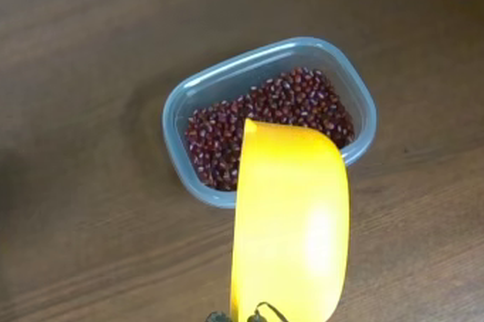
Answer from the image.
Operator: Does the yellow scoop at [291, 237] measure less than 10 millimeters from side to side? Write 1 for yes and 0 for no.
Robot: 0
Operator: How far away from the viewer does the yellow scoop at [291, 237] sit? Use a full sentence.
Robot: Seen from the camera, the yellow scoop at [291, 237] lies at a depth of 103 millimeters.
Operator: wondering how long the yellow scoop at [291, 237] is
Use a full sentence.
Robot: End to end, the yellow scoop at [291, 237] spans about 45 millimeters.
